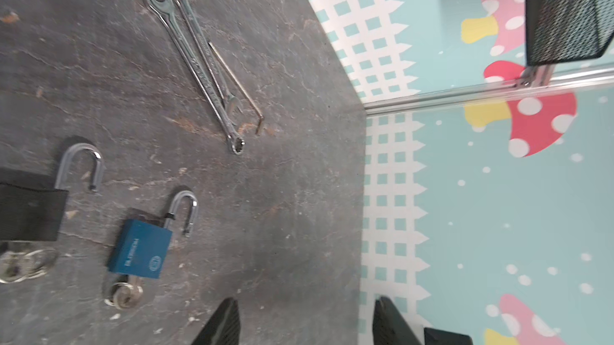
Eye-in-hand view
Operator: how much to nudge the hand left or right for the small blue padlock at (140, 251)
Robot: Laterally, the small blue padlock at (140, 251) lies away from the gripper tips by 117 mm to the left.
Operator: how much to nudge the hand left or right for the black padlock at (26, 210)
Robot: Laterally, the black padlock at (26, 210) lies away from the gripper tips by 150 mm to the left.
Operator: What's the along-axis gap between the gripper tips and the small blue padlock at (140, 251)?
Robot: The axial distance from the jaws to the small blue padlock at (140, 251) is 94 mm.
Operator: What's the depth to the black padlock at (26, 210)?
Robot: The black padlock at (26, 210) appears at a camera distance of 153 mm.
